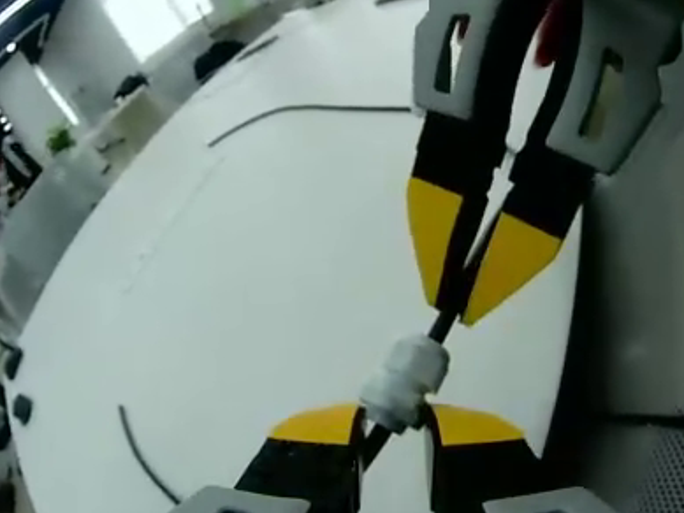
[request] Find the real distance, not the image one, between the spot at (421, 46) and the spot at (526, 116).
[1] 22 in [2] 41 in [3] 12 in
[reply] [3] 12 in
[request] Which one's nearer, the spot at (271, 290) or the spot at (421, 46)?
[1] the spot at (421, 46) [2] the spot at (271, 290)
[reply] [1] the spot at (421, 46)
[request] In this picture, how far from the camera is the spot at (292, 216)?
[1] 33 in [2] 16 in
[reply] [2] 16 in
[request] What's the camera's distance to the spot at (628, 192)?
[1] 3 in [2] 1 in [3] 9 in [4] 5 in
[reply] [3] 9 in
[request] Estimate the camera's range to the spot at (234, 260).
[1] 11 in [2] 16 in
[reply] [2] 16 in
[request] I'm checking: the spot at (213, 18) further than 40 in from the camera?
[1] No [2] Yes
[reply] [2] Yes
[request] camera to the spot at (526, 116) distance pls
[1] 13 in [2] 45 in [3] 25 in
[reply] [1] 13 in
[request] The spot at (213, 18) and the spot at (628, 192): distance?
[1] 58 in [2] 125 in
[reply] [2] 125 in
